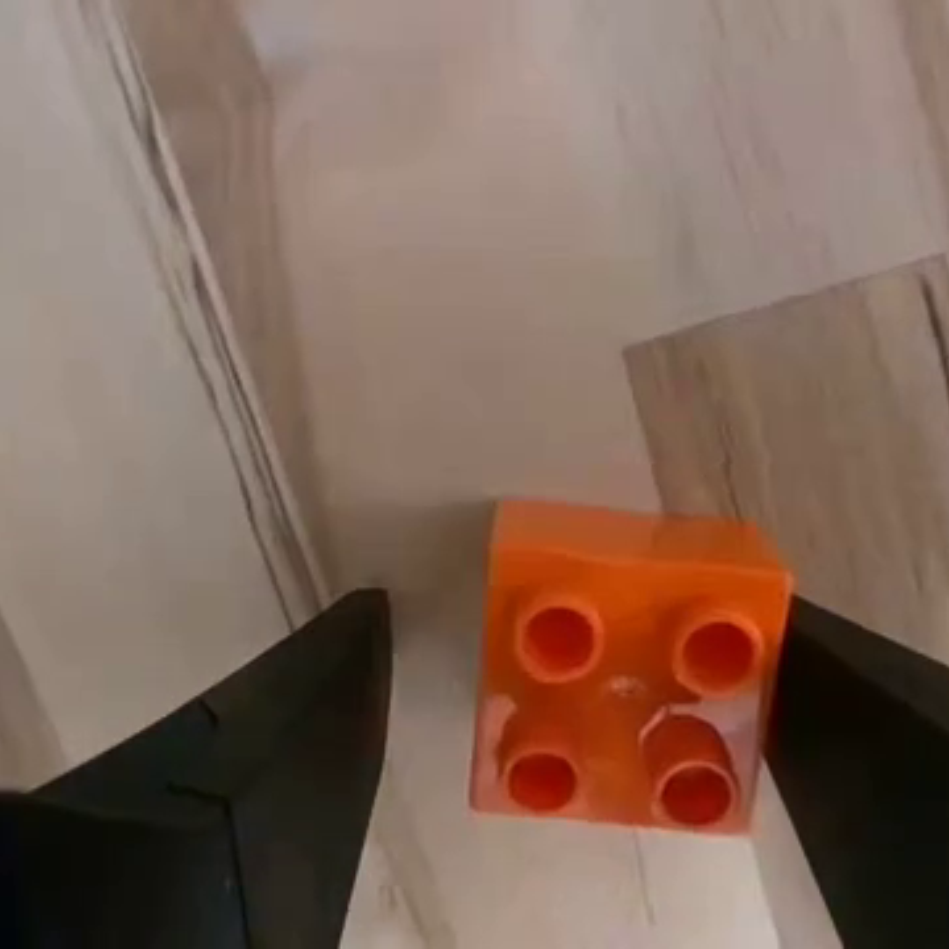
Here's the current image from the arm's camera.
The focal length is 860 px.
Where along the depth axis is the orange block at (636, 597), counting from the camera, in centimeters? 8
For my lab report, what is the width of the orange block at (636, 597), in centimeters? 3
